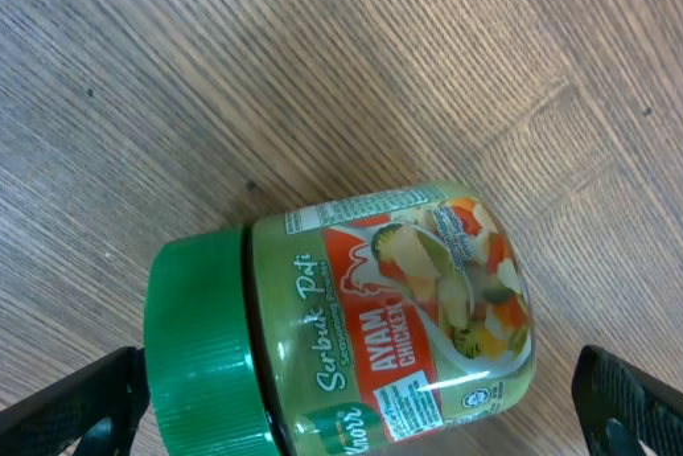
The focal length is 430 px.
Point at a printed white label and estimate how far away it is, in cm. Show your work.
Location: (410, 411)
Endpoints: (384, 416), (432, 398)
Size in pixels = √((432 - 384)² + (416 - 398)²) = 51 px
Actual size ≈ 1.1 cm
Depth = focal length · actual size / size in pixels = 430 · 1.1 / 51 = 9.3 cm
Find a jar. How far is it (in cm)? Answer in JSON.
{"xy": [340, 312], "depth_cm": 8.6}
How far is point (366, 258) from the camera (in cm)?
9.1
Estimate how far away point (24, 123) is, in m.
0.122
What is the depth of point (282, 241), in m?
0.095
